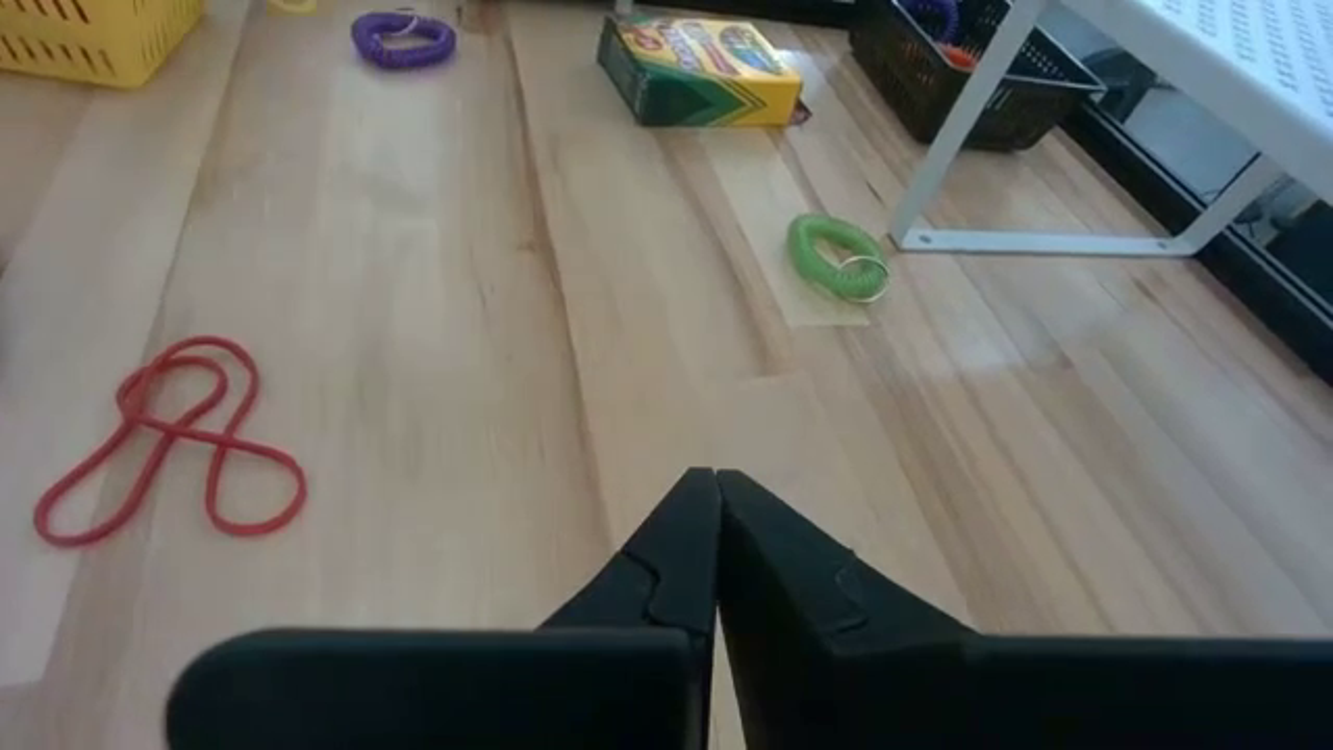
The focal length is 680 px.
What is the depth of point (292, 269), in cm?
24.9
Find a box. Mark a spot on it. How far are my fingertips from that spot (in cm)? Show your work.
Where the fingertips would meet: at (726, 495), depth ≈ 10.9 cm
Box: at (696, 71), depth ≈ 35.9 cm
Forward = object depth - fingertip depth = 35.9 - 10.9 = 25.0 cm
Right of the fingertips ≈ 0.9 cm
Down from the fingertips ≈ -18.2 cm
Distance = √(forward² + right² + down²) = √(25.0² + 0.9² + (-18.2)²) = 30.9 cm
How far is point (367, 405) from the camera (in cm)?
22.0
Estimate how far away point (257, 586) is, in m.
0.178
